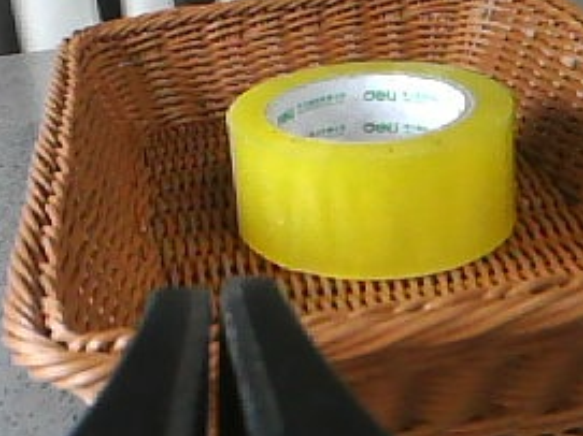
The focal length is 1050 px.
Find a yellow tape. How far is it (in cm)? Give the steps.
Pixel: (373, 168)
Endpoints: (232, 174), (512, 167)
Apparent span = √((512 − 232)² + (174 − 167)²) = 280 px
Physical span ≈ 10.6 cm
Depth = focal length × physical span / apparent span = 1050 × 10.6 / 280 = 39.8 cm
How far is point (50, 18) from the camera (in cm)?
77.8
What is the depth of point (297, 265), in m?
0.40
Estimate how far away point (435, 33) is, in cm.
56.6
